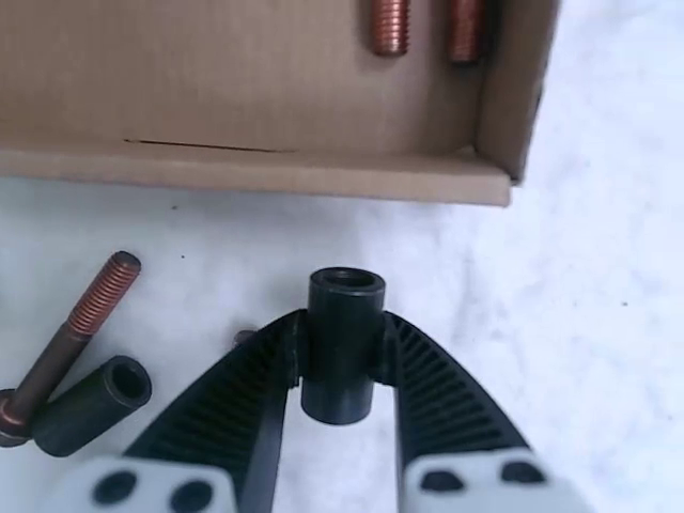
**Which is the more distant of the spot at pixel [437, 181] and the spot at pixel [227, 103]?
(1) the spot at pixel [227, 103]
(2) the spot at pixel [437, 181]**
1

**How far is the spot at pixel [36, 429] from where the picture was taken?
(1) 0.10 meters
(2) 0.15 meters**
2

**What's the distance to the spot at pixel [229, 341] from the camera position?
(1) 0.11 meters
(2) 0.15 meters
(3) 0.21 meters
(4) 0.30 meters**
2

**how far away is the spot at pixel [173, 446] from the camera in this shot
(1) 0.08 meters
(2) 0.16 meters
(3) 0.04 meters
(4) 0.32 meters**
1

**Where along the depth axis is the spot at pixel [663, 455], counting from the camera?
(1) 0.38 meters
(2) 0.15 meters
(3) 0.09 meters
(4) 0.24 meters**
2

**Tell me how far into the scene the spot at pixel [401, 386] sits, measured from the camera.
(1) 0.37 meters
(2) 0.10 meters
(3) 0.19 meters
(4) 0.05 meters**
2

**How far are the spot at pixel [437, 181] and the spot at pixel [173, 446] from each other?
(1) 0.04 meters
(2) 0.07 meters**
2

